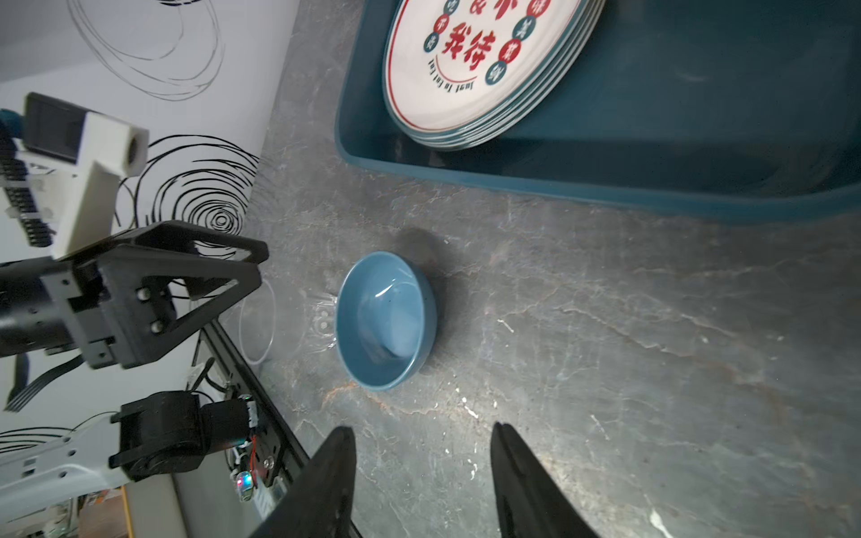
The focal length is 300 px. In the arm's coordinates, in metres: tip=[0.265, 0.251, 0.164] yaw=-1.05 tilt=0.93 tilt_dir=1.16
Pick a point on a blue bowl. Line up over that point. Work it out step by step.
Blue bowl: at (387, 305)
Where the gripper would land: (553, 384)
Error right in the image ≈ -0.160 m
Error up in the image ≈ 0.064 m
Image right, in the arm's axes = (cos(yaw), sin(yaw)) = (cos(-1.05), sin(-1.05)) = (0.498, -0.867)
Image up, in the arm's axes = (-sin(yaw), cos(yaw)) = (0.867, 0.498)
Move = error right × image right + error up × image up = -0.160 × (0.498, -0.867) + 0.064 × (0.867, 0.498) = (-0.024, 0.171) m
New position = tip + move = (0.265, 0.251) + (-0.024, 0.171) = (0.241, 0.422) m
Distance to move = √((-0.024)² + 0.171²) = 0.173 m
Lined up already (within 0.02 m)? 0.173 ≥ 0.02, so no
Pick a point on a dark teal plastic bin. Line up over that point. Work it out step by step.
Dark teal plastic bin: at (701, 114)
Where the gripper would land: (553, 384)
Error right in the image ≈ 0.101 m
Error up in the image ≈ 0.148 m
Image right, in the arm's axes = (cos(yaw), sin(yaw)) = (cos(-1.05), sin(-1.05)) = (0.498, -0.867)
Image up, in the arm's axes = (-sin(yaw), cos(yaw)) = (0.867, 0.498)
Move = error right × image right + error up × image up = 0.101 × (0.498, -0.867) + 0.148 × (0.867, 0.498) = (0.179, -0.014) m
New position = tip + move = (0.265, 0.251) + (0.179, -0.014) = (0.444, 0.237) m
Distance to move = √(0.179² + (-0.014)²) = 0.180 m
Lined up already (within 0.02 m)? 0.180 ≥ 0.02, so no
